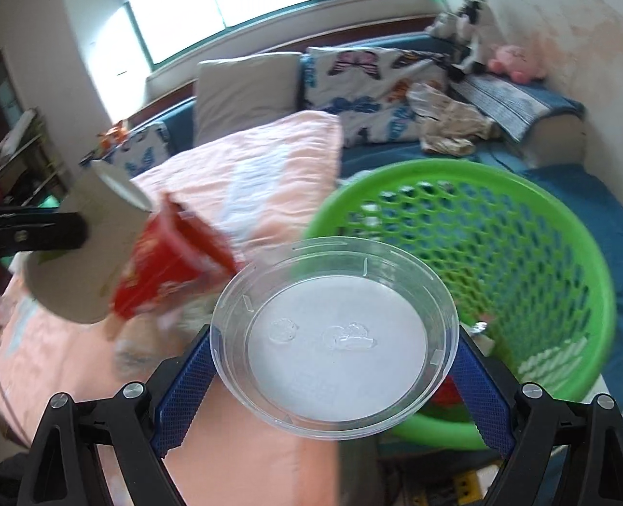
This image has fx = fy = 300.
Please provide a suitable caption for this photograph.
A robotic gripper holds a round transparent container in a living space with a sofa and a laundry-style basket.

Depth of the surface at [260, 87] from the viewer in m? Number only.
1.104

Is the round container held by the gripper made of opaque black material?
No, the container is clear and transparent.

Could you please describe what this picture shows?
A gripper with blue pads holds a clear round plastic container in front of a green perforated basket, with a peach-coloured covered surface, a blue sofa with cushions and a pink plush toy in the background.

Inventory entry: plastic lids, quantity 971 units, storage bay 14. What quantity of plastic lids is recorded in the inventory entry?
971 units

